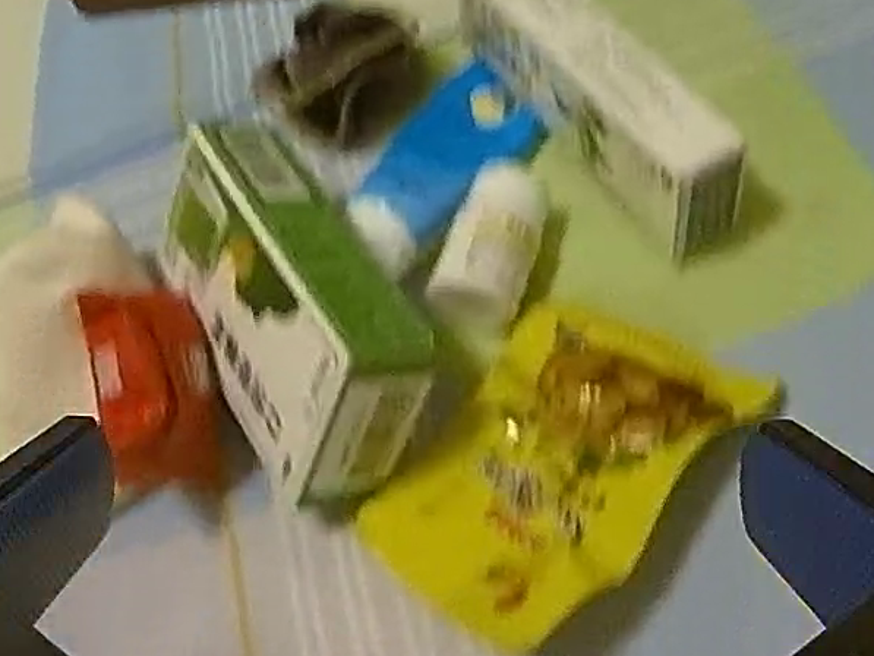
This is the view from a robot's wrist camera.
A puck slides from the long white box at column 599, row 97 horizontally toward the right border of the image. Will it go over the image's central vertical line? no
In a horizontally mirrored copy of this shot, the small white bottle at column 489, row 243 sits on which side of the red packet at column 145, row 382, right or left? left
